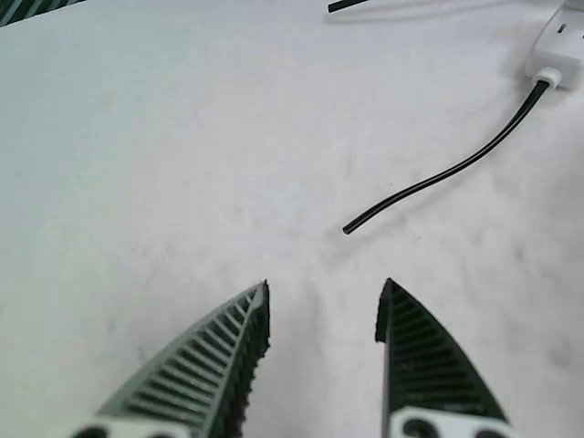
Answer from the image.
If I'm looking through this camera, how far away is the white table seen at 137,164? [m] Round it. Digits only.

0.23

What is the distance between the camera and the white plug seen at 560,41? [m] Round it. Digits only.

0.19

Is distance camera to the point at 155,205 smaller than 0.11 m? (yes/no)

no

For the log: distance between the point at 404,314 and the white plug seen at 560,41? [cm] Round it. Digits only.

16

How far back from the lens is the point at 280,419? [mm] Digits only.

151

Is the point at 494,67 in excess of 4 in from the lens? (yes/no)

yes

